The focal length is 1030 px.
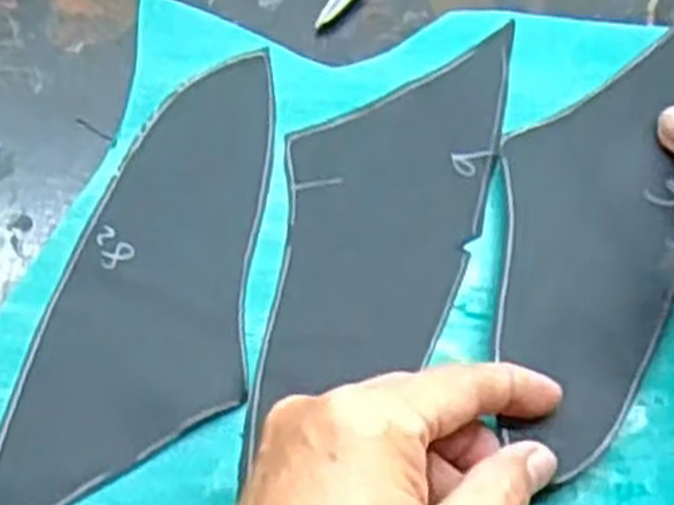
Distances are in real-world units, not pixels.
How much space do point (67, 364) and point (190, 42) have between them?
5.46 inches

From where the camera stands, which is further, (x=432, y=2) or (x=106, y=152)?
(x=432, y=2)

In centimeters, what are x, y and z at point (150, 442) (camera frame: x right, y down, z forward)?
(-6.0, 6.2, 32.7)

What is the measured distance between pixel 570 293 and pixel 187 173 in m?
0.142

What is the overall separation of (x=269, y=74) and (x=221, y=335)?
10.9cm

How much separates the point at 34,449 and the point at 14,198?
9.6 cm

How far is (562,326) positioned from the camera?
1.158 feet

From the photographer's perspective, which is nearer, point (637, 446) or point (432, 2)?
point (637, 446)

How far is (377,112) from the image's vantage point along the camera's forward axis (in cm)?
39.5

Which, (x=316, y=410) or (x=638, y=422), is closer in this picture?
(x=316, y=410)

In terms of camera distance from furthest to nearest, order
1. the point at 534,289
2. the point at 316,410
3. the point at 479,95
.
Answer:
the point at 479,95, the point at 534,289, the point at 316,410

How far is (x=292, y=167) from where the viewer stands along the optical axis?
14.91 inches

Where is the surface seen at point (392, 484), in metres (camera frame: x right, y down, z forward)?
(0.014, 0.060, 0.268)

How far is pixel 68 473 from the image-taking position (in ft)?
1.045

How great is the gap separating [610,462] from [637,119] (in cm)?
12.5

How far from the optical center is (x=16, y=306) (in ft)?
1.126

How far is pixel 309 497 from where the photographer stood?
0.265 meters

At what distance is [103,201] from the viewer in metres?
0.364

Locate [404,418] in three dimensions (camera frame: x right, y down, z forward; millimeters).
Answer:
(18, 45, 279)

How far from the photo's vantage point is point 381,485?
0.873 ft

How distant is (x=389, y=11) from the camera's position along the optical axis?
42.0 centimetres

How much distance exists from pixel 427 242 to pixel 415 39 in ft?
0.297

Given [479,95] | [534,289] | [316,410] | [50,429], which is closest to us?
[316,410]
